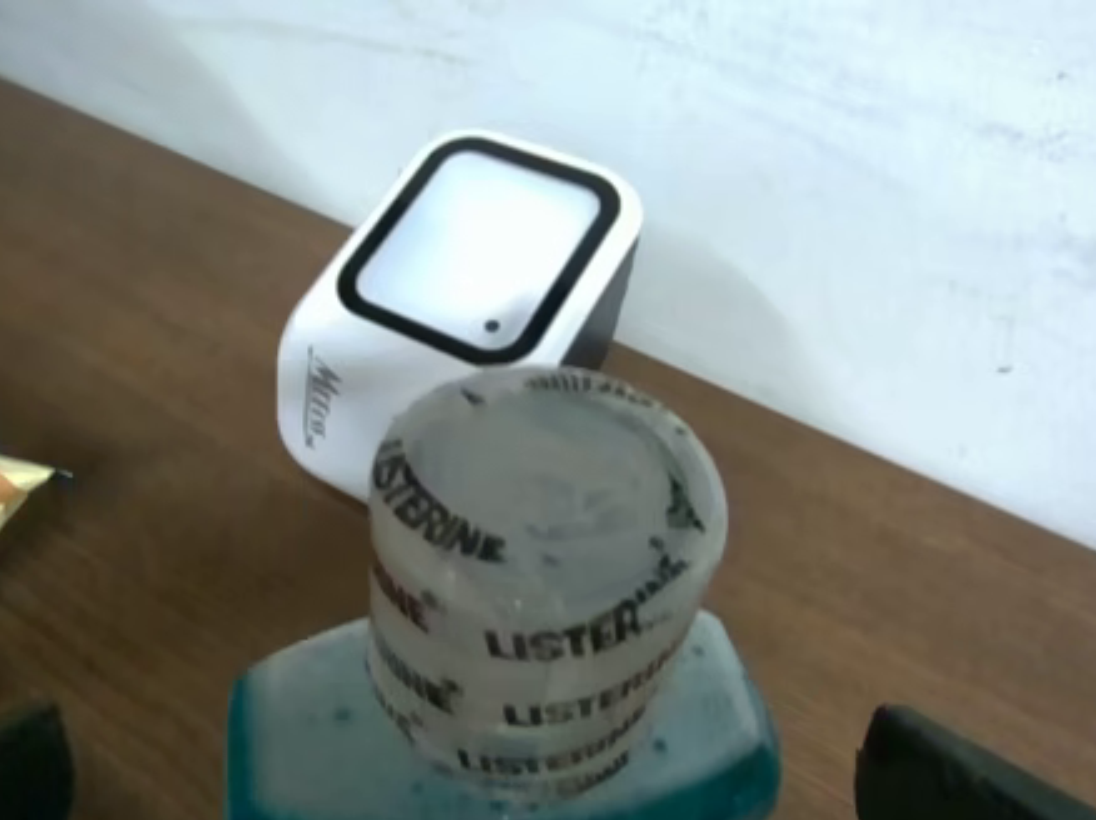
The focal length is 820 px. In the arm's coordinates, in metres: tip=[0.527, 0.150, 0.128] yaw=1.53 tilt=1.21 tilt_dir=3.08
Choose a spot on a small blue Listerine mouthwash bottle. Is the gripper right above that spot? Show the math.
Small blue Listerine mouthwash bottle: at (504, 746)
Going straight down, the gripper lands at: (459, 745)
Error right in the image ≈ 0.003 m
Error up in the image ≈ -0.007 m
Image right, in the arm's axes = (cos(yaw), sin(yaw)) = (cos(1.53), sin(1.53)) = (0.041, 0.999)
Image up, in the arm's axes = (-sin(yaw), cos(yaw)) = (-0.999, 0.041)
Move = error right * image right + error up * image up = 0.003 * (0.041, 0.999) + (-0.007) * (-0.999, 0.041) = (0.007, 0.003) m
Target = tip + move = (0.527, 0.150) + (0.007, 0.003) = (0.534, 0.153) m
Distance to move = sqrt(0.007^2 + 0.003^2) = 0.008 m
Lined up (within 0.02 m)? 0.008 < 0.02, so yes
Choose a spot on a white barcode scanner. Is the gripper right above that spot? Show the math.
White barcode scanner: at (471, 283)
Going straight down, the gripper lands at: (459, 745)
Error right in the image ≈ 0.005 m
Error up in the image ≈ 0.186 m
Image right, in the arm's axes = (cos(yaw), sin(yaw)) = (cos(1.53), sin(1.53)) = (0.041, 0.999)
Image up, in the arm's axes = (-sin(yaw), cos(yaw)) = (-0.999, 0.041)
Move = error right * image right + error up * image up = 0.005 * (0.041, 0.999) + 0.186 * (-0.999, 0.041) = (-0.186, 0.013) m
Target = tip + move = (0.527, 0.150) + (-0.186, 0.013) = (0.341, 0.163) m
Distance to move = sqrt((-0.186)^2 + 0.013^2) = 0.186 m
Lined up (within 0.02 m)? 0.186 >= 0.02, so no
